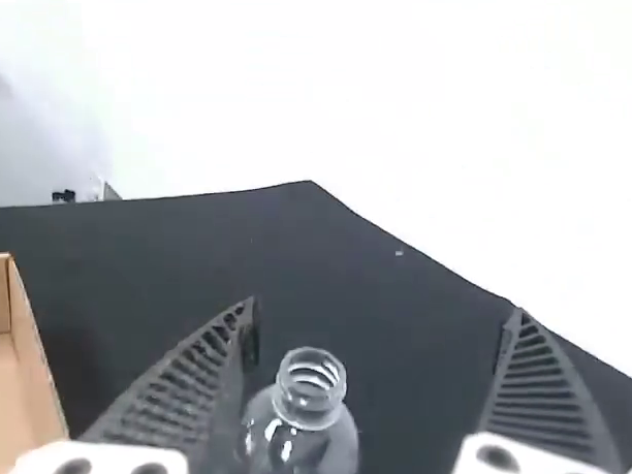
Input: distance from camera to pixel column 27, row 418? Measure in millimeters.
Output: 214
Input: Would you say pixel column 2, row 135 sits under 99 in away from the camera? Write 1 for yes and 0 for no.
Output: 1
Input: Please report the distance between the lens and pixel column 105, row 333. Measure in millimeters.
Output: 276
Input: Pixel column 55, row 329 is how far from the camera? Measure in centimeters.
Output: 27.2
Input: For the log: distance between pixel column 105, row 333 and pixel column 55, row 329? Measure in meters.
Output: 0.028
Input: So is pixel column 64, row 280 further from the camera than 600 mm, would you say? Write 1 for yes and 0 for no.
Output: 0
